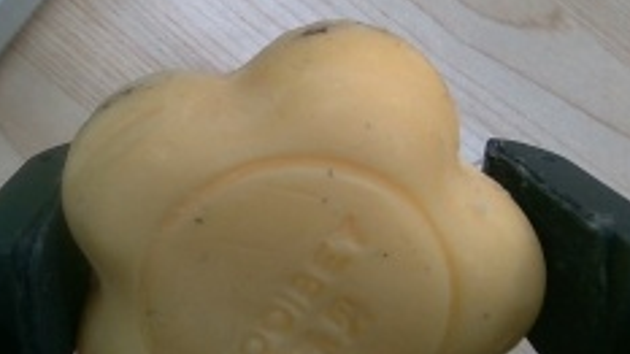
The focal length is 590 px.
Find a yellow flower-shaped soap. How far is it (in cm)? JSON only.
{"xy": [317, 258], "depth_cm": 6.3}
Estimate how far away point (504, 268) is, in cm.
6.9
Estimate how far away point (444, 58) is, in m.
0.145
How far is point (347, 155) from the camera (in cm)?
6.1
